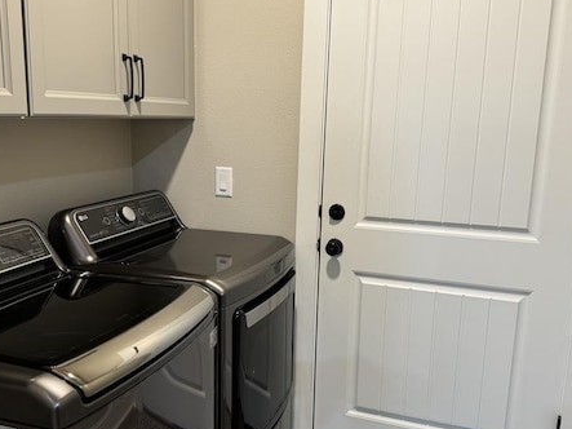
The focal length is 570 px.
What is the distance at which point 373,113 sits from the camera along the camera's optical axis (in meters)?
2.09

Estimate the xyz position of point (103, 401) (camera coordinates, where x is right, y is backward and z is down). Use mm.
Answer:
(-356, -1097, 365)

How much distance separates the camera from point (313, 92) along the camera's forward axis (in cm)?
213

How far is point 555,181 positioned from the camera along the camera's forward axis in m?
1.94

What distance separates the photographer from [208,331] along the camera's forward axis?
5.03ft

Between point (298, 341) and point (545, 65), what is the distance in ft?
4.40

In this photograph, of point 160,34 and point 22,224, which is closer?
point 22,224

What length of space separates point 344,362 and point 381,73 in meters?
1.13

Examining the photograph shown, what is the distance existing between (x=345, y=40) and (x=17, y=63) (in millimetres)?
1138

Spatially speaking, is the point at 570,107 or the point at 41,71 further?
the point at 570,107

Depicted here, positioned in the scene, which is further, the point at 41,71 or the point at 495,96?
the point at 495,96

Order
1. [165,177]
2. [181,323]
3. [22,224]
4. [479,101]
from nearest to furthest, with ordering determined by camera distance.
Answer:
1. [181,323]
2. [22,224]
3. [479,101]
4. [165,177]

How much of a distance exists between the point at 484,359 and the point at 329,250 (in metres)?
0.70

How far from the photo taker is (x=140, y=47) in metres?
1.90

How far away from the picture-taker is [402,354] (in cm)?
220

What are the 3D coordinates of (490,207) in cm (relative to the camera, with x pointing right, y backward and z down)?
(72, -202, -2)

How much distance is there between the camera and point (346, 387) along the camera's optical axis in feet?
7.52

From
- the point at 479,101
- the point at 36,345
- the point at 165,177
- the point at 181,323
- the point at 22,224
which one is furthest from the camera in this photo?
the point at 165,177

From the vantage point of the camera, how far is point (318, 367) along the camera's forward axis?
231 centimetres

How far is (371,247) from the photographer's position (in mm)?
2172

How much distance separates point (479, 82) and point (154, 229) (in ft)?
4.29

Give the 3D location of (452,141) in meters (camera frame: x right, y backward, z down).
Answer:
(0.58, -2.02, -0.26)

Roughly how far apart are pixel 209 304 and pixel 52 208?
0.84 metres
